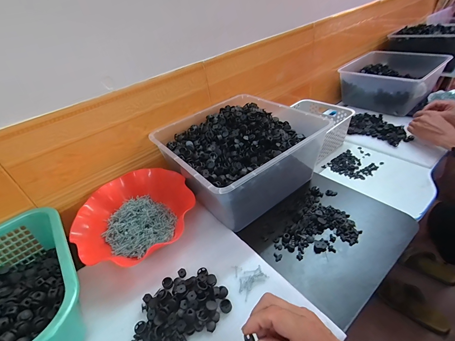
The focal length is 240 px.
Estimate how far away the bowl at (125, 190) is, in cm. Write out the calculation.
Opposite edges: (77, 254), (191, 191)
Physical span: about 26.5 cm
Span in pixels = sqrt((191 - 77)^2 + (254 - 191)^2) = 130 px
Distance from the camera = focal length * physical span / span in pixels = 240 * 26.5 / 130 = 48.9 cm
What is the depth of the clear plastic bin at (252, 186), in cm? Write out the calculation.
Opposite edges: (206, 209), (329, 119)
Physical span: about 35.5 cm
Span in pixels = sqrt((329 - 206)^2 + (209 - 119)^2) = 152 px
Distance from the camera = focal length * physical span / span in pixels = 240 * 35.5 / 152 = 56.1 cm
